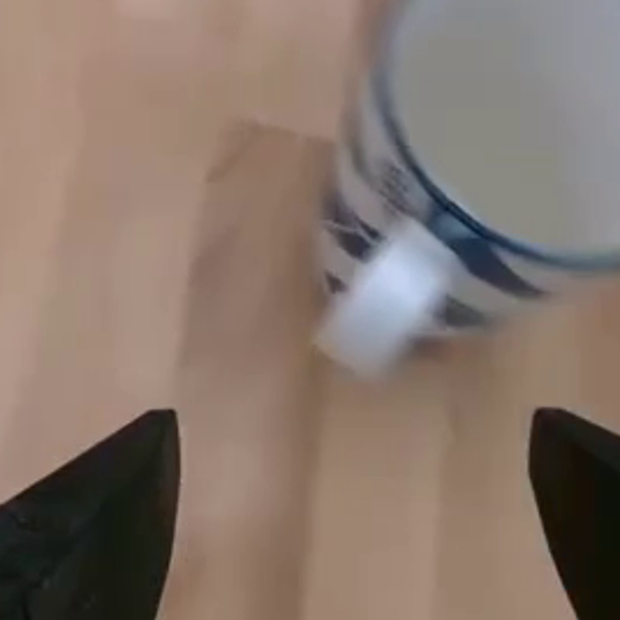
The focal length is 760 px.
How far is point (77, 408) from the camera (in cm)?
23.6
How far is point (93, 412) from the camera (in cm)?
23.6
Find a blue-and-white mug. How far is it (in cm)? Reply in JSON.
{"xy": [521, 163], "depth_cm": 17.4}
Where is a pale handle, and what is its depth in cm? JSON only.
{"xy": [378, 318], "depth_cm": 16.5}
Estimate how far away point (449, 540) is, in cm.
25.0
